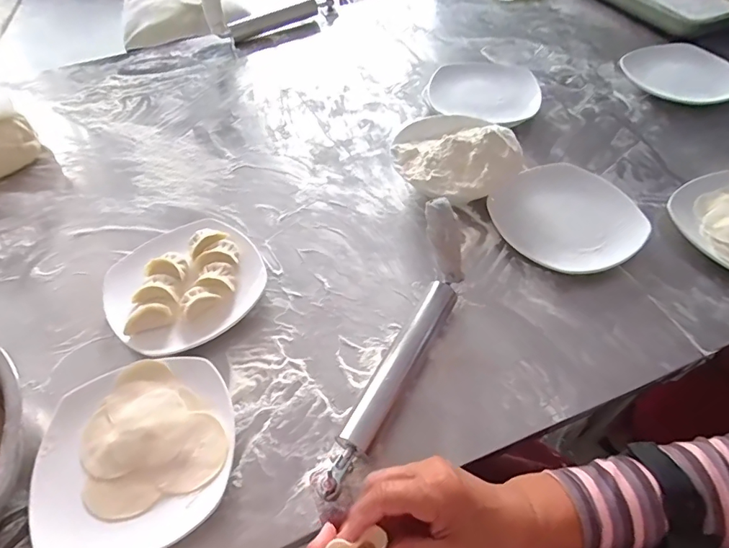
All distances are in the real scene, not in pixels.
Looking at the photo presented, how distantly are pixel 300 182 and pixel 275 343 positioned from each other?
0.273 metres

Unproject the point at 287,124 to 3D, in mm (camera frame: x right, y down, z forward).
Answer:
(-130, -253, 764)

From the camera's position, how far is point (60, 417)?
448 mm

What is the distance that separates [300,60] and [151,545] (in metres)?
0.852

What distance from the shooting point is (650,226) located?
0.579 metres

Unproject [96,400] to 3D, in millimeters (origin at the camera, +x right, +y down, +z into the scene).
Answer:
(-271, 128, 458)

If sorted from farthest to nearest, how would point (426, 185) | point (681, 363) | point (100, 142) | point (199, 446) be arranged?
point (100, 142)
point (426, 185)
point (681, 363)
point (199, 446)

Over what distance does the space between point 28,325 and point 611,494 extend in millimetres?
619

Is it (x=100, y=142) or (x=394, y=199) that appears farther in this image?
(x=100, y=142)

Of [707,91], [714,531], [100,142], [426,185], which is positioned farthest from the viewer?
[707,91]

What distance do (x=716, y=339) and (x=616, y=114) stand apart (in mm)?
440

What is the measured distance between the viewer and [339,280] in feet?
1.830

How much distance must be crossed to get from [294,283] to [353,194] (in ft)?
0.561

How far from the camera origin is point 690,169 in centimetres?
72.2

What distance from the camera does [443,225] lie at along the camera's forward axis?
0.466 metres

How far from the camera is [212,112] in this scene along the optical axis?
80.3 cm

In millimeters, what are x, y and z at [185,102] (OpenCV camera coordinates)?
(-326, -311, 822)

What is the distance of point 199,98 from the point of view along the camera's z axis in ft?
2.728

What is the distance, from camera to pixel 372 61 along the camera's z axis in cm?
89.3

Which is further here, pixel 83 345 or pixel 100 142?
pixel 100 142

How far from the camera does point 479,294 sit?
1.777ft

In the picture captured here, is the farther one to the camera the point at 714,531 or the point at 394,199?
the point at 394,199

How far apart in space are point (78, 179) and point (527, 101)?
72.9 cm
